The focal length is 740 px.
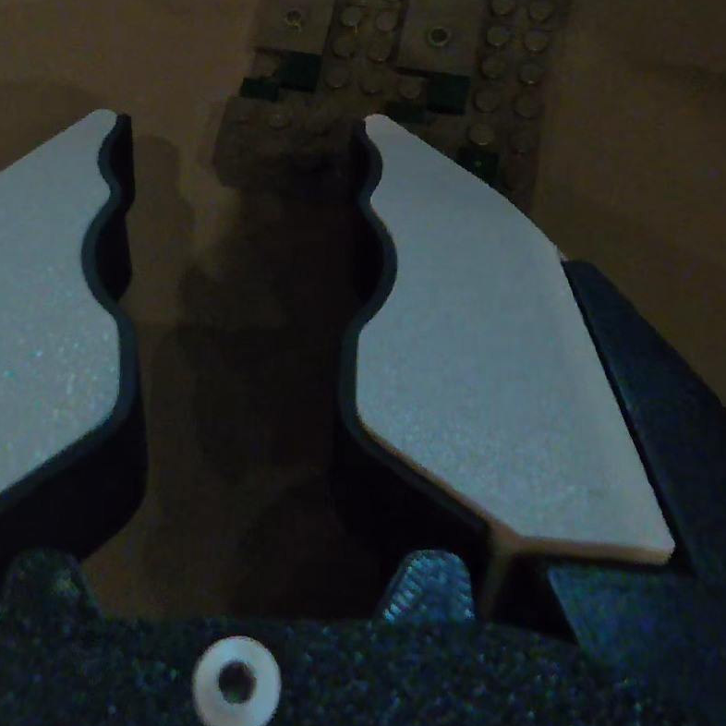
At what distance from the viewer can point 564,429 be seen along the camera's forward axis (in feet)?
0.260

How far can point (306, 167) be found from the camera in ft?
0.515

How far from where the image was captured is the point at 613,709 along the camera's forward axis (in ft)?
0.192

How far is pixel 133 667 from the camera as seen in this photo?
0.180 ft
